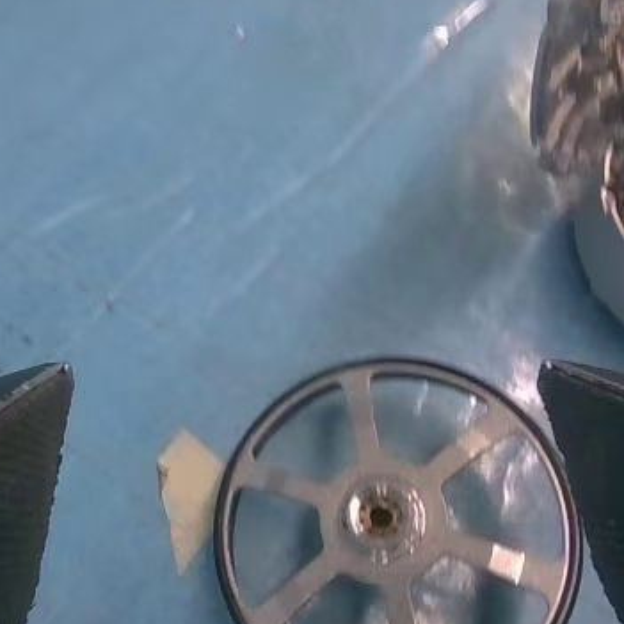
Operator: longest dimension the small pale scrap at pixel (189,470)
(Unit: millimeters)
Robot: Around 34 millimeters, longest side.
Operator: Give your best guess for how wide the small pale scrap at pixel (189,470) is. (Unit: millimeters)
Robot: Approximately 13 millimeters.
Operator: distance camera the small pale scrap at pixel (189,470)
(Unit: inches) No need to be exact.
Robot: The depth is 7 inches.
